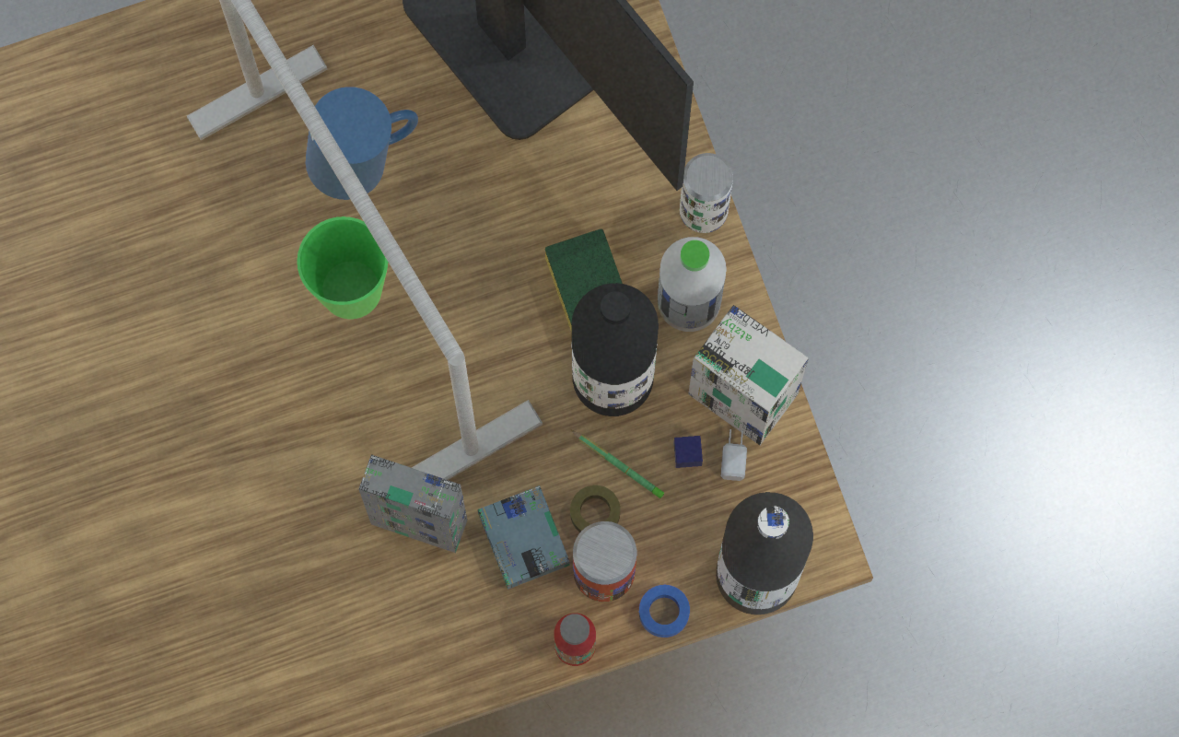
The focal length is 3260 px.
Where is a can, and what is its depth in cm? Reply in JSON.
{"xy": [706, 193], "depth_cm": 342.6}
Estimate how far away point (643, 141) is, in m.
3.398
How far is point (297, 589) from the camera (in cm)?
346.6
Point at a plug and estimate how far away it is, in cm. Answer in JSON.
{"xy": [733, 461], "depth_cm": 347.0}
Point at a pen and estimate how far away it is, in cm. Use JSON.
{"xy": [619, 464], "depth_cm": 348.9}
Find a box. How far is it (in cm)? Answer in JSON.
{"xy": [414, 503], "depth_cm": 328.4}
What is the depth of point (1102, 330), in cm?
433.0
